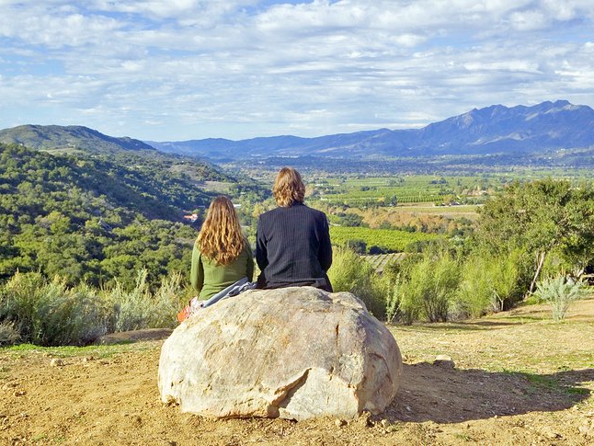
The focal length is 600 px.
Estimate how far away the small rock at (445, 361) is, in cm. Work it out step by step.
Edge pixels: (433, 361), (455, 366)
Actual span ≈ 32.4 cm
Span in pixels = √((455 - 433)² + (366 - 361)²) = 23 px
Distance from the camera = focal length × actual span / span in pixels = 600 × 32.4 / 23 = 845.2 cm
